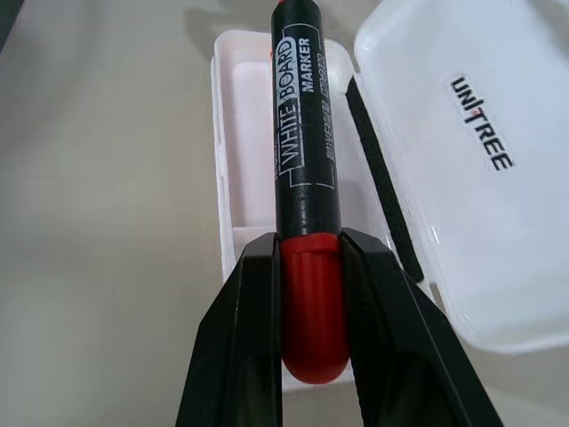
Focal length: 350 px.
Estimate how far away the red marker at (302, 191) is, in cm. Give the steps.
Actual size ≈ 1.7 cm
Edges: (276, 193), (337, 189)
Size in pixels = √((337 - 276)² + (193 - 189)²) = 61 px
Depth = focal length × actual size / size in pixels = 350 × 1.7 / 61 = 9.8 cm
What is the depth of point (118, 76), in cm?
19.6
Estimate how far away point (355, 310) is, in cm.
7.5
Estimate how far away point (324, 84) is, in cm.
11.1
